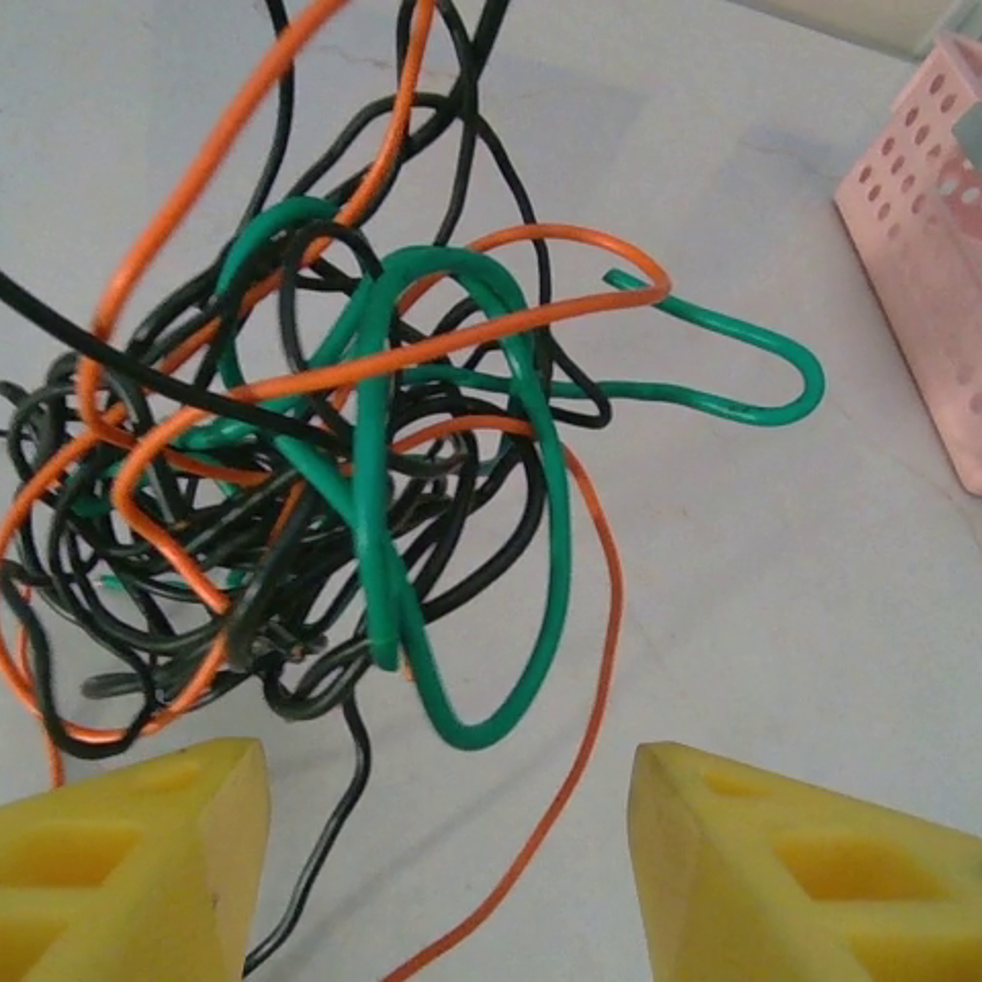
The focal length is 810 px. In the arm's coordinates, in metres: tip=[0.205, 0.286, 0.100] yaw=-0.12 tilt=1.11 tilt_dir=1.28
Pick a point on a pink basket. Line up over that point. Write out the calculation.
Pink basket: pixel (976, 250)
Where the gripper would land: (302, 894)
Gap right in the picture ≈ 0.231 m
Gap up in the picture ≈ 0.235 m
Picture right, in the arm's axes = (cos(yaw), sin(yaw)) = (cos(-0.12), sin(-0.12)) = (0.993, -0.120)
Picture up, in the arm's axes = (-sin(yaw), cos(yaw)) = (0.120, 0.993)
Move = gap right · picture right + gap up · picture up = 0.231 · (0.993, -0.120) + 0.235 · (0.120, 0.993) = (0.258, 0.206) m
Goal = tip + move = (0.205, 0.286) + (0.258, 0.206) = (0.463, 0.492) m
Length of the move = √(0.258² + 0.206²) = 0.330 m
Lined up to begin with (within 0.02 m)? 0.330 ≥ 0.02, so no
